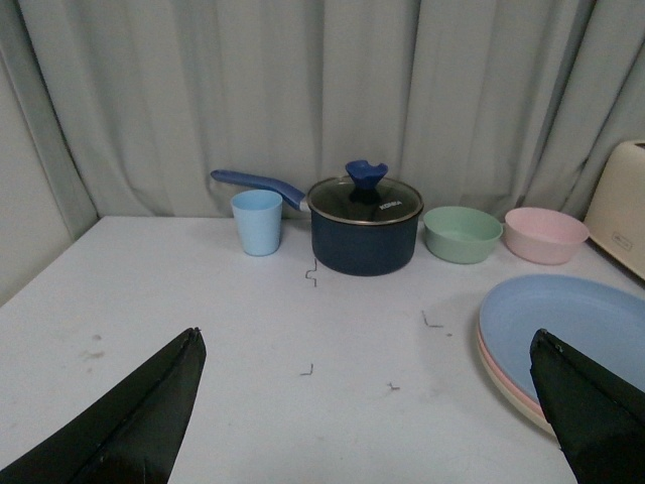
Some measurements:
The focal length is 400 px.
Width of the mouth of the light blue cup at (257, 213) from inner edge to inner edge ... 0.07 m
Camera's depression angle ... 30 degrees
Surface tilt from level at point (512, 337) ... 21 degrees
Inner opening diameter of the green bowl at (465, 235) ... 0.11 m
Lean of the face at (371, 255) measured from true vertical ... 8 degrees
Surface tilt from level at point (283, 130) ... 87 degrees
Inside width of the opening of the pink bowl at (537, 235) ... 0.11 m
